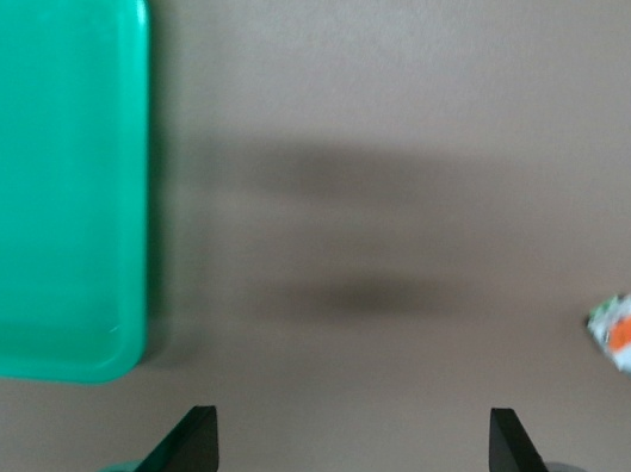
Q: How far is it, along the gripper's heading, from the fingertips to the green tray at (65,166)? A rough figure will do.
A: 13 centimeters
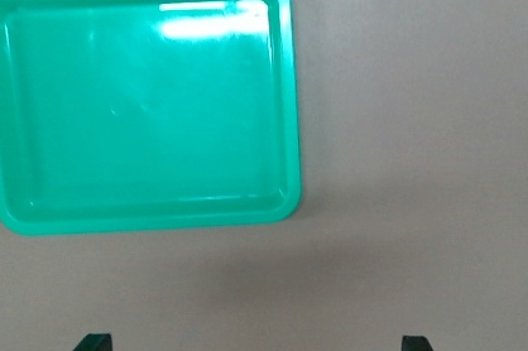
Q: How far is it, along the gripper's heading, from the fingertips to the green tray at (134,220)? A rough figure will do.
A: 36 centimeters
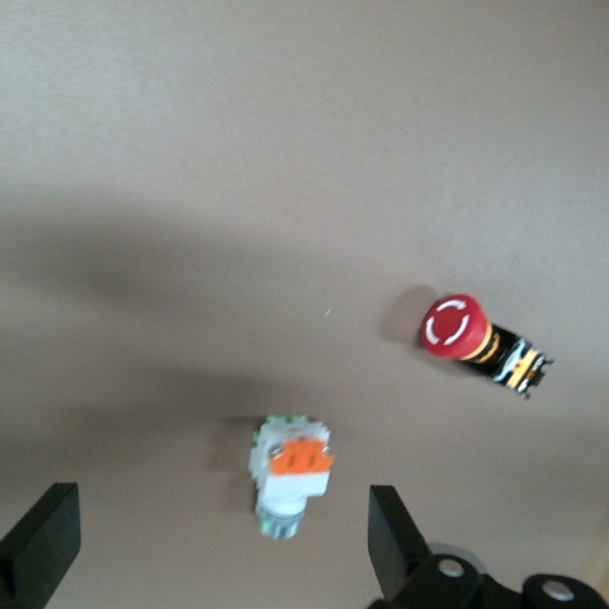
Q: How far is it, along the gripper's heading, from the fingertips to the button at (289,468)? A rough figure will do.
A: 9 centimeters
